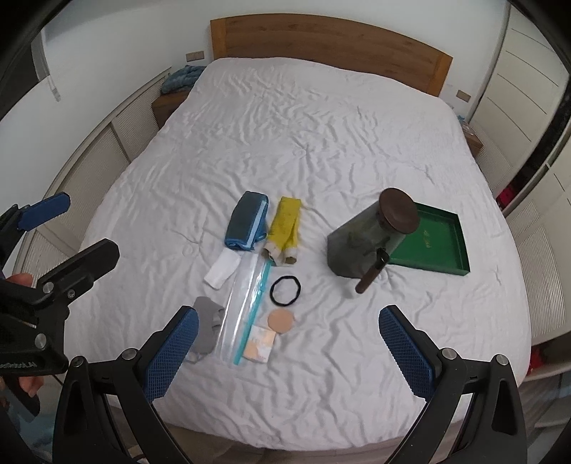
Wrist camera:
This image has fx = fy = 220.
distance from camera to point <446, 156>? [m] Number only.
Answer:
0.835
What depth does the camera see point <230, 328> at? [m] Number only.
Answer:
0.503
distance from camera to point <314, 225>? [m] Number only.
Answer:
0.646
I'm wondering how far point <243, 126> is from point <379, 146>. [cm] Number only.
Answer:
59.3
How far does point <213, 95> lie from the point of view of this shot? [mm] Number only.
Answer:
1025
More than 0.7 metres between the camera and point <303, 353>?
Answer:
no
